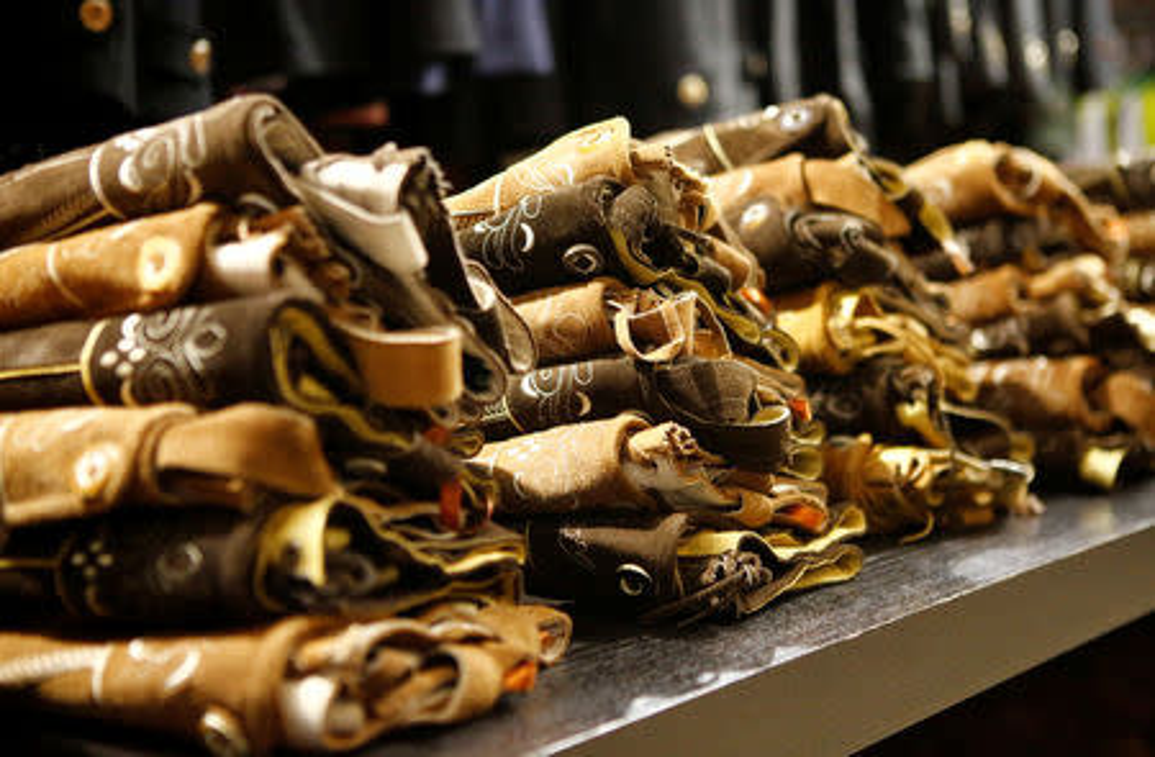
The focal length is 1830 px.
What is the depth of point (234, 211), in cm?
123.9
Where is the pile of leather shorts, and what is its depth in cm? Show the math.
Pixel: (648, 391)
Opposite edges: (555, 144), (730, 612)
Size in the image = √((730 - 555)² + (612 - 144)²) = 500 px
Real size ≈ 40.2 cm
Depth = focal length · real size / size in the image = 1830 · 40.2 / 500 = 147.1 cm
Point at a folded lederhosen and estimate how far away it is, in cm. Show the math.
Pixel: (642, 476)
Opposite edges: (470, 460), (822, 493)
Size in the image = √((822 - 470)² + (493 - 460)²) = 354 px
Real size ≈ 27.9 cm
Depth = focal length · real size / size in the image = 1830 · 27.9 / 354 = 144.2 cm
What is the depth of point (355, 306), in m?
1.236
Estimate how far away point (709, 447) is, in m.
1.479
